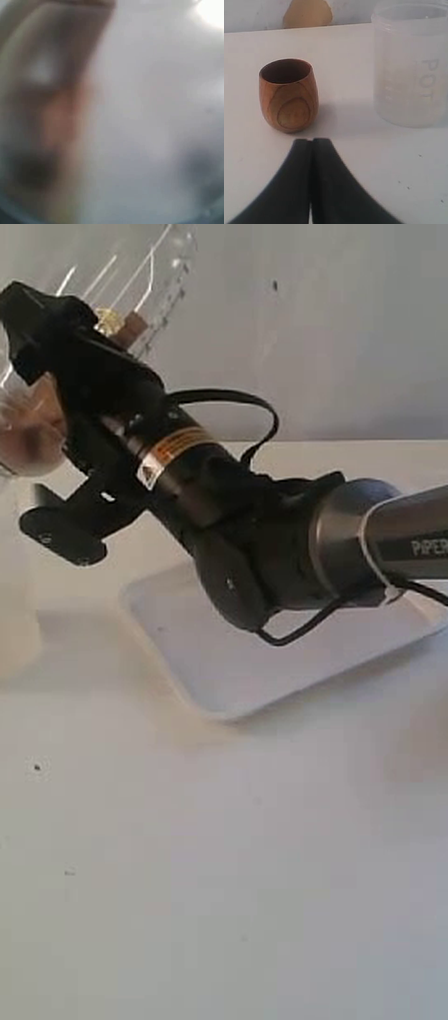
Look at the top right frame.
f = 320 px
<question>Tell me if the wooden cup at pixel x=287, y=95 would slide into a 10 centimeters opening without touching the sides. Answer in JSON.</question>
<answer>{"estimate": true}</answer>
<question>How far into the scene is the wooden cup at pixel x=287, y=95, counting from the camera? Measure in centimeters. Answer in JSON.</question>
<answer>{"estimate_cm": 37.3}</answer>
